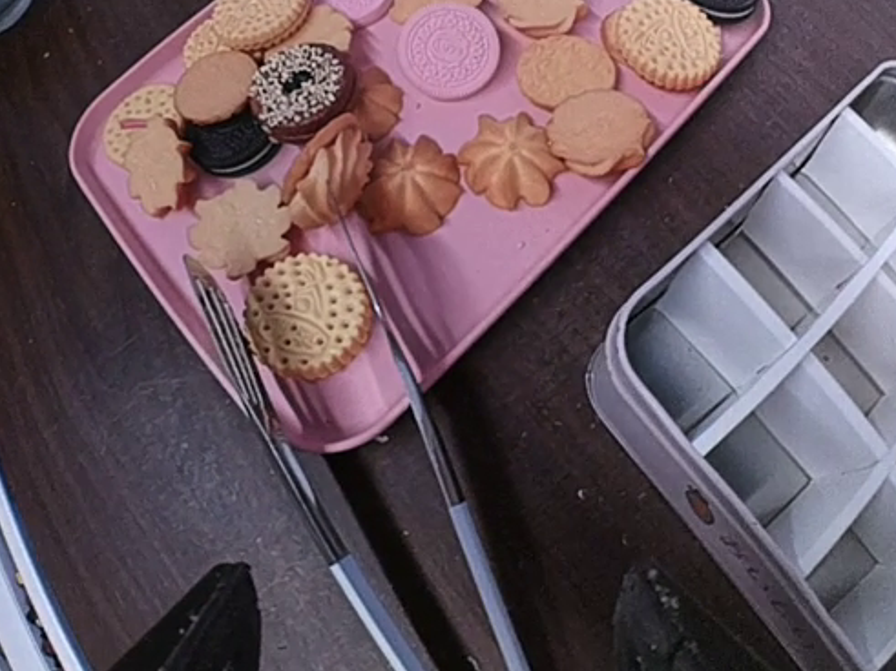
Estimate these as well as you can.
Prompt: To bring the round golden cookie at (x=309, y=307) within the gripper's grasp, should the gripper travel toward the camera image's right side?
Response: No

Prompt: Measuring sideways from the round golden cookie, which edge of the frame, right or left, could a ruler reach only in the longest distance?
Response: Right

